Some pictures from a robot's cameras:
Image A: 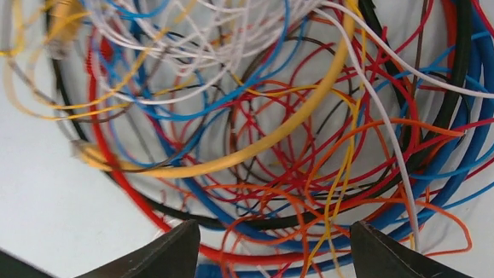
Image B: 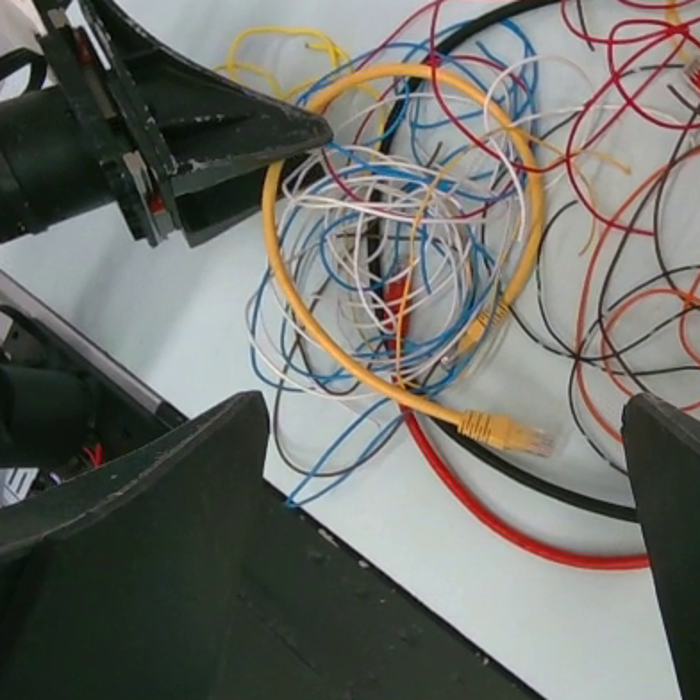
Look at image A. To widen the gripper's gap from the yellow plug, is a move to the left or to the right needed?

Right

